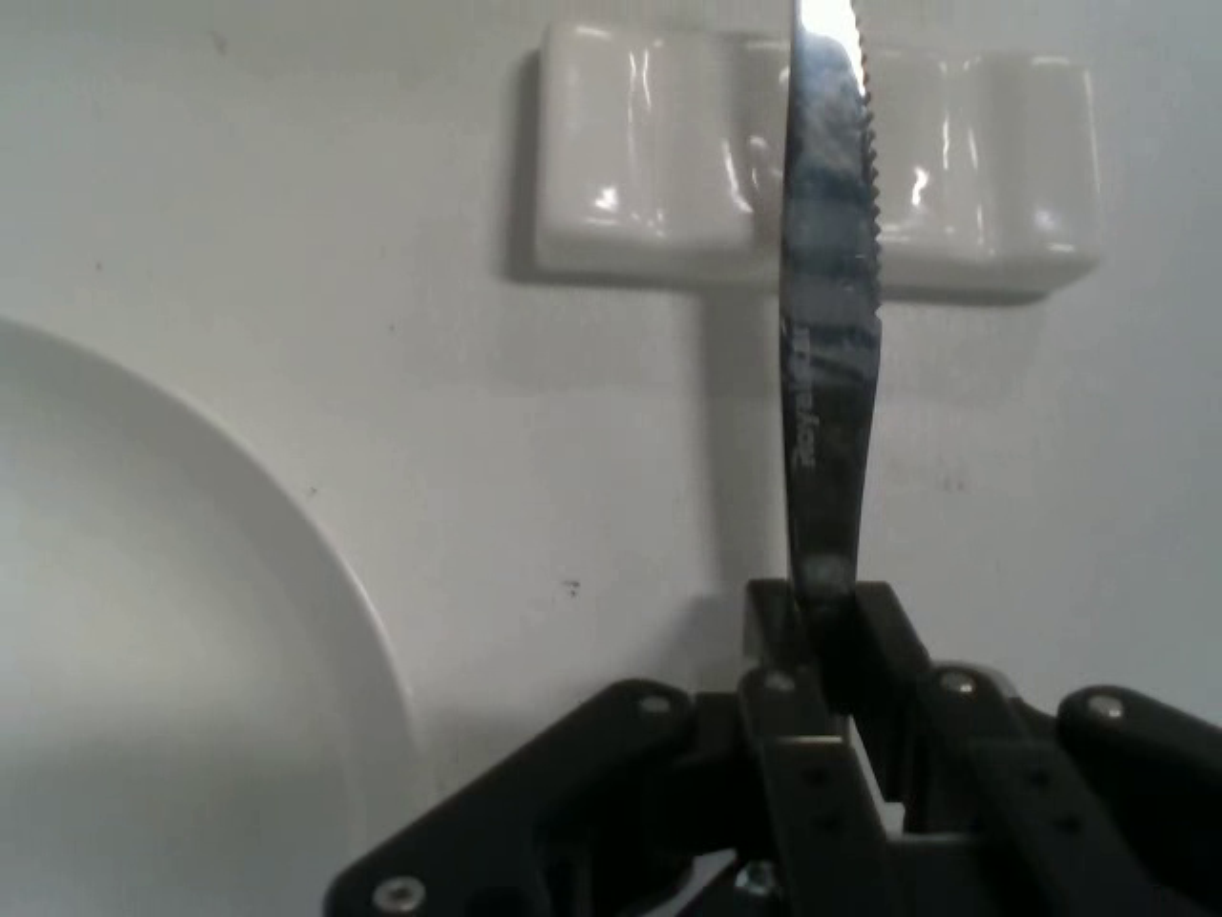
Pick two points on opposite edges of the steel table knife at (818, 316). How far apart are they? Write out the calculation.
Actual size: about 1.5 cm
Opposite edges: (779, 316), (877, 316)
Size in pixels = 877 - 779 = 98 px
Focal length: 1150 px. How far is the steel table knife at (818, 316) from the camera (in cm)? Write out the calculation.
Distance = focal length * actual size / size in pixels = 1150 * 1.5 / 98 = 17.6 cm
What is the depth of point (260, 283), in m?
0.203
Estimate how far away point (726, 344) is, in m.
0.213
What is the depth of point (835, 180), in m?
0.189
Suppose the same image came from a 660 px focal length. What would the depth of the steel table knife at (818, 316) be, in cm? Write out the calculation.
Distance = focal length * actual size / size in pixels = 660 * 1.5 / 98 = 10.1 cm
